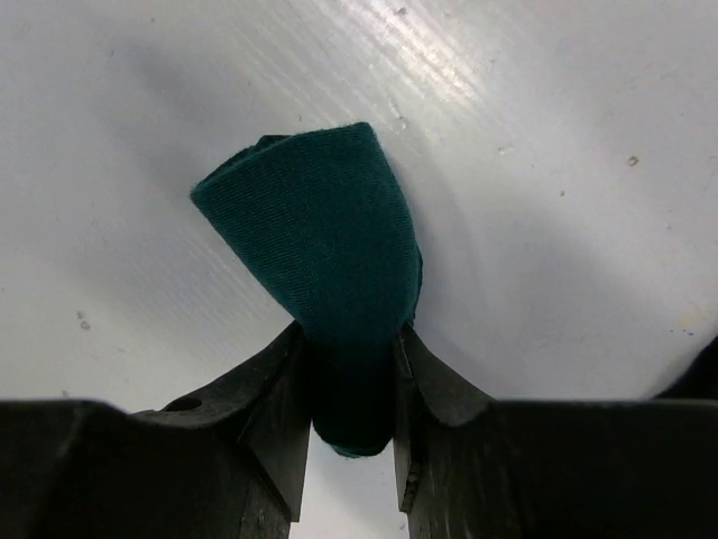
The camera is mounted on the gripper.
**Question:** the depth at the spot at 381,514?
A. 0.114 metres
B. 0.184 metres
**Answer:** B. 0.184 metres

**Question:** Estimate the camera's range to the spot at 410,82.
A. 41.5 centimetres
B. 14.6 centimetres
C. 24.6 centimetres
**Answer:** B. 14.6 centimetres

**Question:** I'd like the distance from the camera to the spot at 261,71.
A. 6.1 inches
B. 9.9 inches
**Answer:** A. 6.1 inches

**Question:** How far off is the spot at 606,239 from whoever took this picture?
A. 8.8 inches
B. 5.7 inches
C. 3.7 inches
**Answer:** B. 5.7 inches

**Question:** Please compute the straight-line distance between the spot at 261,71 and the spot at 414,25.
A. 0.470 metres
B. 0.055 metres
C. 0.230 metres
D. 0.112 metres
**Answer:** B. 0.055 metres

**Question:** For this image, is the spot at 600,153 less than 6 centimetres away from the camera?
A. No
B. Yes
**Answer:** A. No

